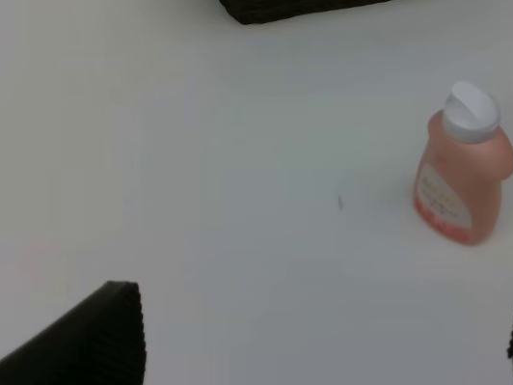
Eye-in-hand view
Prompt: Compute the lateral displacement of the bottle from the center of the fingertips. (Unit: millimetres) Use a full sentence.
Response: The left/right displacement of the bottle relative to the tool tip is 79 mm to the right.

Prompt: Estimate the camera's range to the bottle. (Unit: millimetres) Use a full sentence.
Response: The estimated depth of the bottle from the camera is 317 mm.

